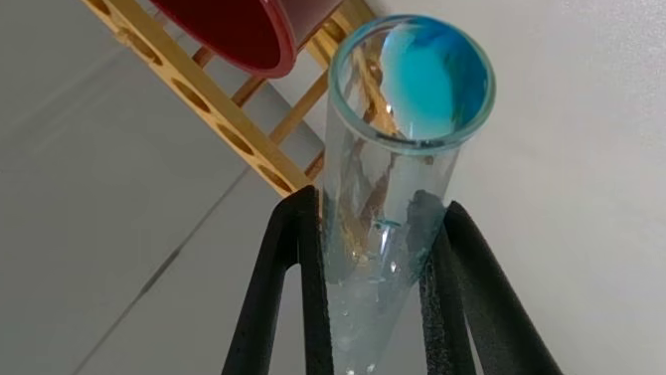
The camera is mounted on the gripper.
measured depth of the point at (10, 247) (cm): 46.8
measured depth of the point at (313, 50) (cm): 36.3
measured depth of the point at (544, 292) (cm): 49.7
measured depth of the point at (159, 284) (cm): 53.4
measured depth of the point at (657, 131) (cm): 24.2
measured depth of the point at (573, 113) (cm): 27.0
